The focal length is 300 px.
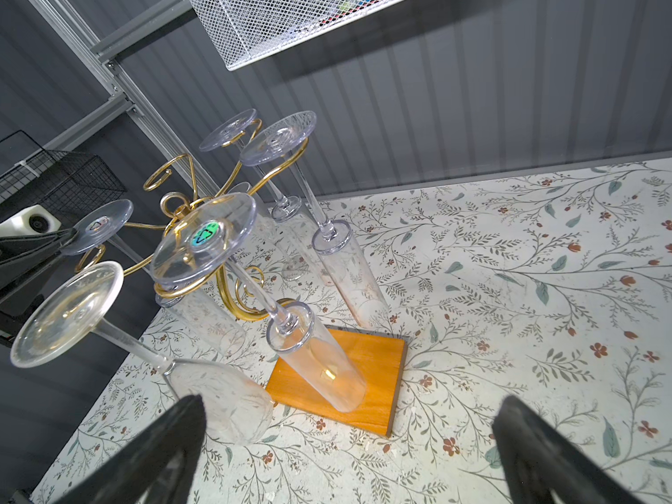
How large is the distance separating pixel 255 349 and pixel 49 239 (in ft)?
1.166

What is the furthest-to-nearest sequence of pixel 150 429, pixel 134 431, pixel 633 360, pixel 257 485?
1. pixel 134 431
2. pixel 257 485
3. pixel 633 360
4. pixel 150 429

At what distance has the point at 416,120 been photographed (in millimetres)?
589

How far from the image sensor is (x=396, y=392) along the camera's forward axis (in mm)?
407

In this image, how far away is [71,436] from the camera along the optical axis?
0.691 metres

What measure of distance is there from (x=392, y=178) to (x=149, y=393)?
2.226 ft

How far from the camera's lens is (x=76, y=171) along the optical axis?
68.4cm

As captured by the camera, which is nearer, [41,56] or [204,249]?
[204,249]

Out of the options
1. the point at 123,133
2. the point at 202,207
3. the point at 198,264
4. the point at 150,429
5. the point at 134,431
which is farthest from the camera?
the point at 123,133

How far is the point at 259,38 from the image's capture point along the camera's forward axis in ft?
1.467

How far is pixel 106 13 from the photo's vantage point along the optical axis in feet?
2.114

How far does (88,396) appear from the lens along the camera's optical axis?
71.7 cm

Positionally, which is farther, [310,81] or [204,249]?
[310,81]

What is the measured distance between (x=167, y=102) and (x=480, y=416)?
2.994 feet

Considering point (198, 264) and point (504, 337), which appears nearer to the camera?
point (198, 264)

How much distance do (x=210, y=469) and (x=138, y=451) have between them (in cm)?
49.8

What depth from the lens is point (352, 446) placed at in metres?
0.403

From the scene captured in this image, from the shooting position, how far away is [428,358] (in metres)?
0.428

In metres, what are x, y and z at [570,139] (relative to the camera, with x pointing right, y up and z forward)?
(0.431, 0.193, 0.519)

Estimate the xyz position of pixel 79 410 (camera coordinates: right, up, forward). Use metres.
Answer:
(-0.570, -0.331, 0.704)

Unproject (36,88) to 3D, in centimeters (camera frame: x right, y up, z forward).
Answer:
(-62.1, 32.0, 64.1)

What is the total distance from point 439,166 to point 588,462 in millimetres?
655

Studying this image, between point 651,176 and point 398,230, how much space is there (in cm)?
41.1
